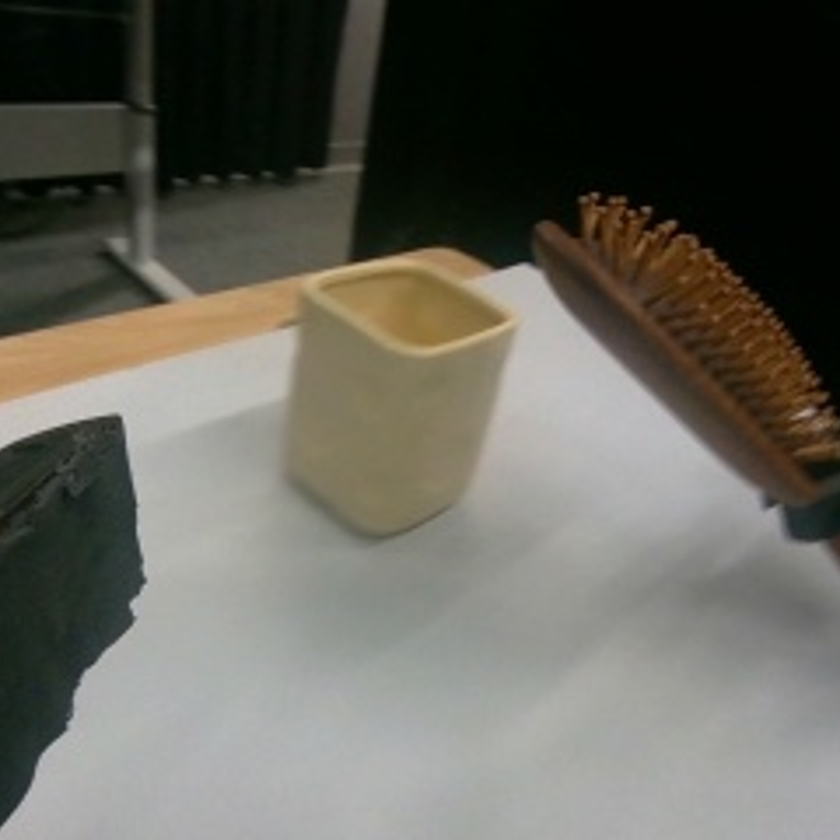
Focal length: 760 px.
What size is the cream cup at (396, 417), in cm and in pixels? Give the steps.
Physical size ≈ 14.0 cm
Opposite edges: (385, 538), (412, 263)
Apparent size = √((412 - 385)² + (538 - 263)²) = 276 px
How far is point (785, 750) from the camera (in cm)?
32.1
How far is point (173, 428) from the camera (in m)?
0.417
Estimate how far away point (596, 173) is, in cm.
139.5
